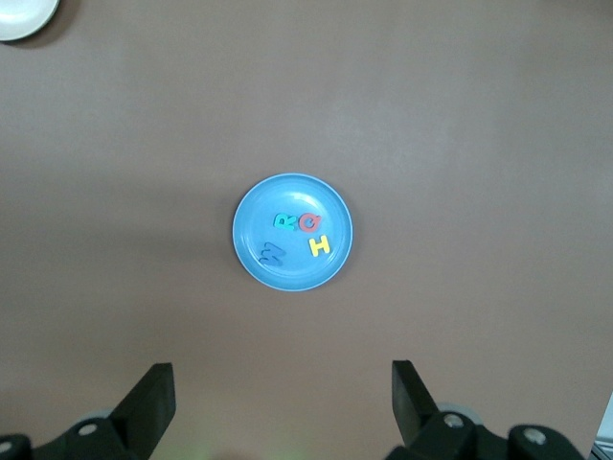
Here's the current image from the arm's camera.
the blue plate at [271, 270] → the surface at [97, 70] length (centimeters)	42.7
the surface at [482, 163] depth (from camera) (centimeters)	61.7
the blue plate at [271, 270] depth from viewpoint (centimeters)	63.5
measured depth of the surface at [182, 395] (centimeters)	68.4
distance from camera to the surface at [267, 415] (centimeters)	69.3
